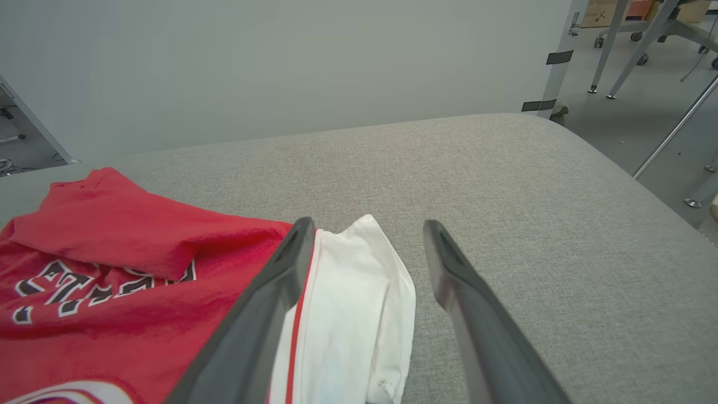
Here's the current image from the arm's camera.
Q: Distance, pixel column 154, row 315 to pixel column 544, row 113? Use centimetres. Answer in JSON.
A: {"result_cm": 71.7}
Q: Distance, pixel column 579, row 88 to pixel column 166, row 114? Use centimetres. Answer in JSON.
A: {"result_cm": 180.5}
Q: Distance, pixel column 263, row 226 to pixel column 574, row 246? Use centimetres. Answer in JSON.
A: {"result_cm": 25.0}
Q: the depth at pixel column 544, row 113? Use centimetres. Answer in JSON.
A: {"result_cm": 57.6}
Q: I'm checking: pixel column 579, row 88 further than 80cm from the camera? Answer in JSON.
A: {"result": true}
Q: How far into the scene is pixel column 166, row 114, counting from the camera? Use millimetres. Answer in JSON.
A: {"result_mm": 609}
